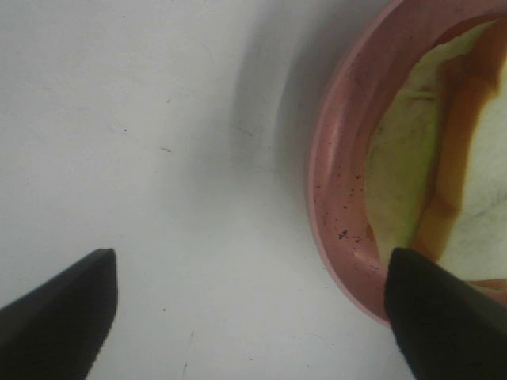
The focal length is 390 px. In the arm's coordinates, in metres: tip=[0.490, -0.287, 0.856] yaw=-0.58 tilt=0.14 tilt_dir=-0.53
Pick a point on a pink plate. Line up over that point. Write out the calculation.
Pink plate: pixel (363, 86)
Where the gripper would land: (222, 164)
Gap right in the image ≈ 0.075 m
Gap up in the image ≈ 0.043 m
Image right, in the arm's axes = (cos(yaw), sin(yaw)) = (cos(-0.58), sin(-0.58)) = (0.836, -0.548)
Image up, in the arm's axes = (-sin(yaw), cos(yaw)) = (0.548, 0.836)
Move = gap right · image right + gap up · image up = 0.075 · (0.836, -0.548) + 0.043 · (0.548, 0.836) = (0.086, -0.005) m
New position = tip + move = (0.490, -0.287) + (0.086, -0.005) = (0.576, -0.292) m
Distance to move = √(0.086² + (-0.005)²) = 0.086 m
Lined up before moving (within 0.02 m)? 0.086 ≥ 0.02, so no
